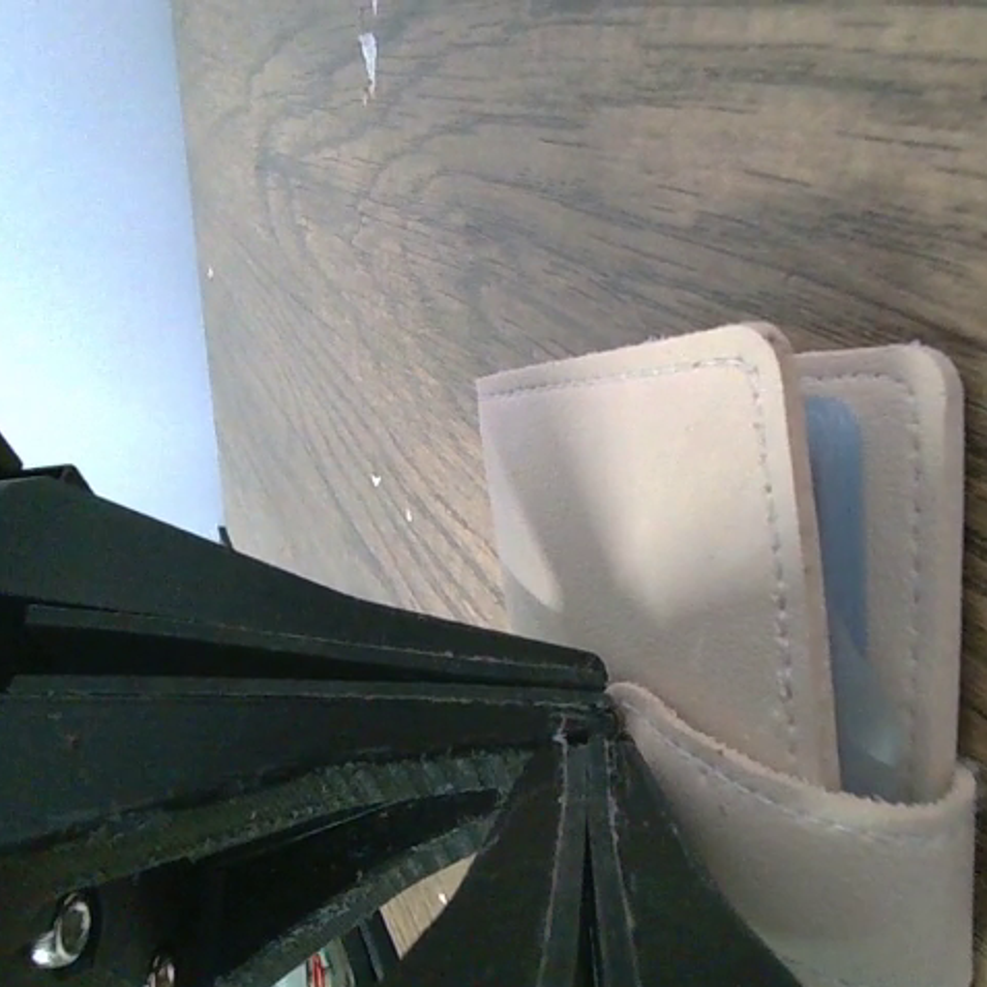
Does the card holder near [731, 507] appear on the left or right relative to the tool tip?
Looks like right.
